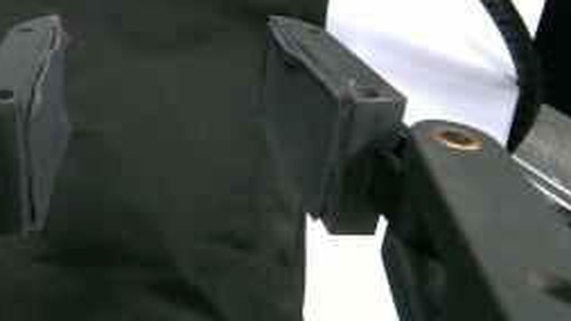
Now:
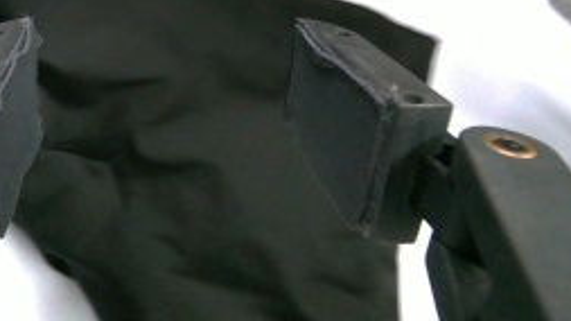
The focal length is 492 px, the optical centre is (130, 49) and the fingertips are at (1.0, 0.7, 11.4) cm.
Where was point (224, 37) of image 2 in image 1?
out of view
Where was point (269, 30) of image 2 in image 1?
out of view
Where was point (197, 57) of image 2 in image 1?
[92, 18]
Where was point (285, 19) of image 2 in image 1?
out of view
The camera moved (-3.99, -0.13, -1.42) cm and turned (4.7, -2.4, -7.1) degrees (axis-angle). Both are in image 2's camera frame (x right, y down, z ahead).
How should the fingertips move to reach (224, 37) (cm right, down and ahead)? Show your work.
Same point in image 1: out of view, so can't triangulate
Depth by eye: about 25.0 cm
Right of the camera = (x - centre x) * depth / focal length = (224 - 130) * 25.0 / 492 = 4.8 cm
Down from the camera = (y - centre y) * depth / focal length = (37 - 49) * 25.0 / 492 = -0.6 cm
From the fingertips = (right, down, depth) - fingertips = (4.8, -0.6, 25.0) - (1.0, 0.7, 11.4) = (3.8, -1.3, 13.6) cm
Would closing now pinch that exact spot? no
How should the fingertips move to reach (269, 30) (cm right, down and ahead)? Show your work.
Same point in image 1: out of view, so can't triangulate
Depth by eye: about 25.5 cm
Right of the camera = (x - centre x) * depth / focal length = (269 - 130) * 25.5 / 492 = 7.2 cm
Down from the camera = (y - centre y) * depth / focal length = (30 - 49) * 25.5 / 492 = -1.0 cm
From the fingertips = (right, down, depth) - fingertips = (7.2, -1.0, 25.5) - (1.0, 0.7, 11.4) = (6.2, -1.7, 14.1) cm
Would closing now pinch that exact spot? no
